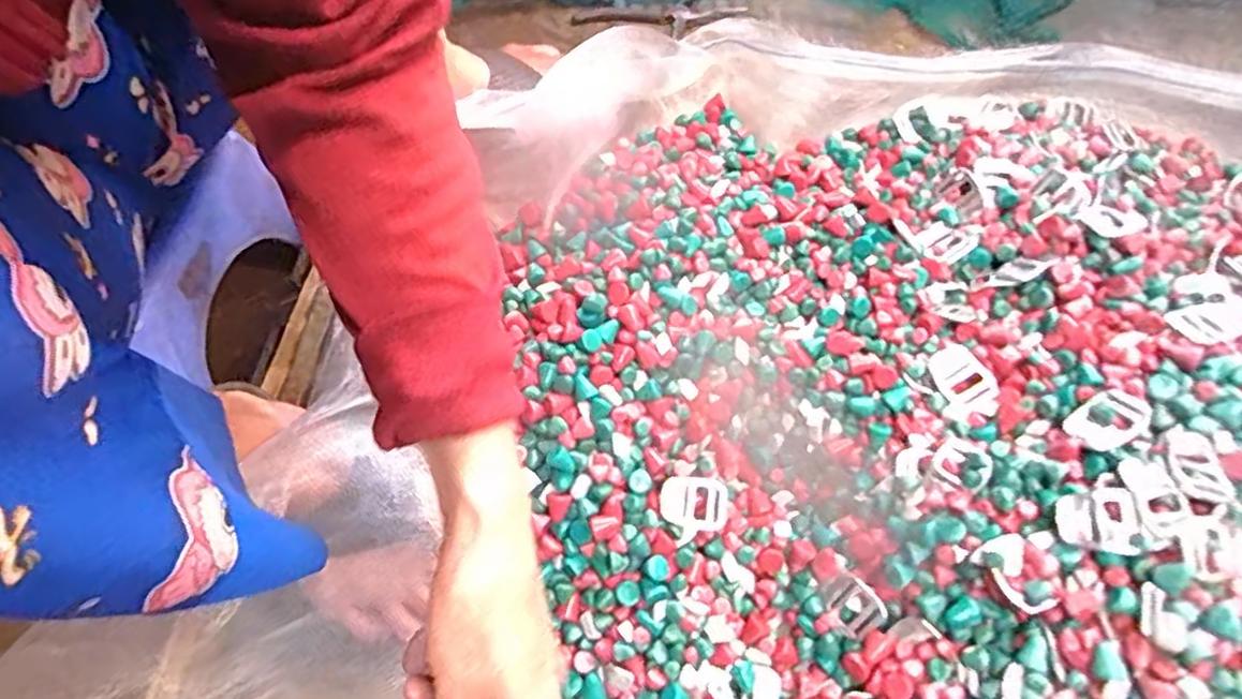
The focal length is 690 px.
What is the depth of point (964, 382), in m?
0.418
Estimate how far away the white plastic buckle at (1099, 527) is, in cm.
34.5
